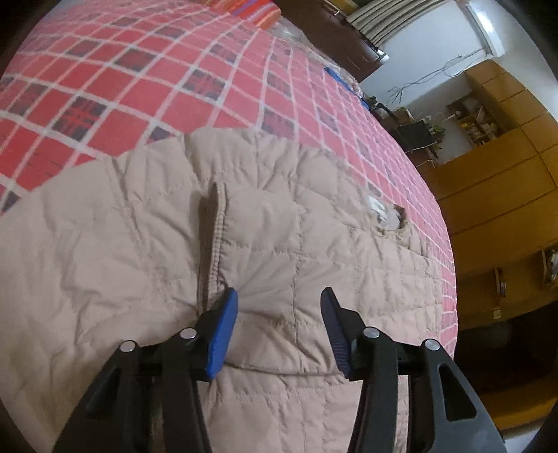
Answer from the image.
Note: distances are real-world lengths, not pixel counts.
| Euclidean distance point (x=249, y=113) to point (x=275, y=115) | 40 millimeters. |
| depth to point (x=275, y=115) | 228 millimeters. |
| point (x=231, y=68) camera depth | 216 millimeters. |
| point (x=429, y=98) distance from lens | 2067 millimeters. |
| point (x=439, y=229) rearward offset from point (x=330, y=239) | 434 millimeters. |
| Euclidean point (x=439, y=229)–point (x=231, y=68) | 806 millimeters. |
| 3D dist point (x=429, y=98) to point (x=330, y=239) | 3542 millimeters. |
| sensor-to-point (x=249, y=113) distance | 203 millimeters. |
